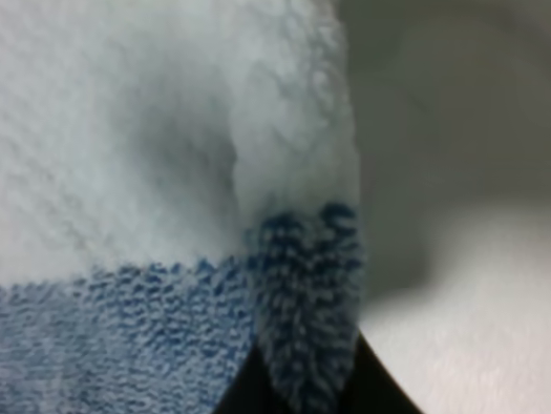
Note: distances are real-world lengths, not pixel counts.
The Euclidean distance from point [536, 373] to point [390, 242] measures 0.05 m.
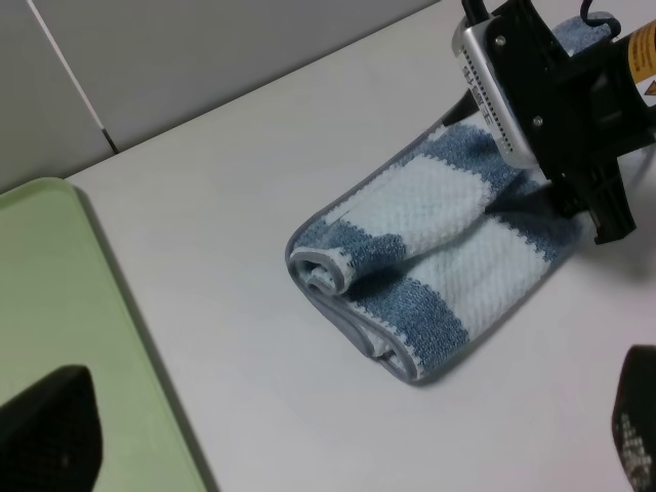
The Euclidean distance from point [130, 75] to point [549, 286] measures 0.39 m.
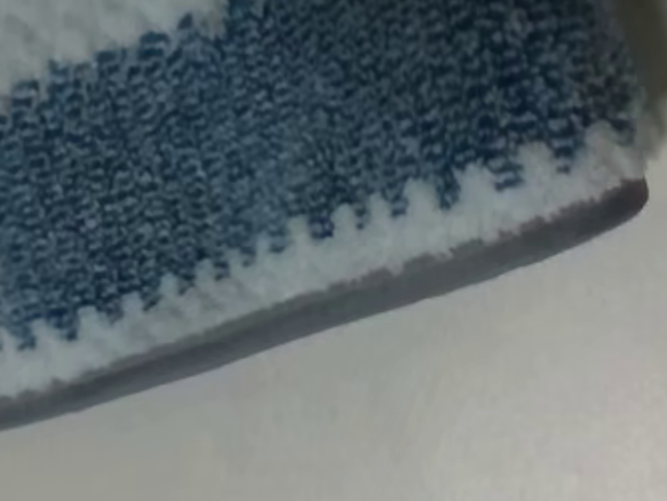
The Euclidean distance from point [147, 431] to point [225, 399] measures 0.02 m.
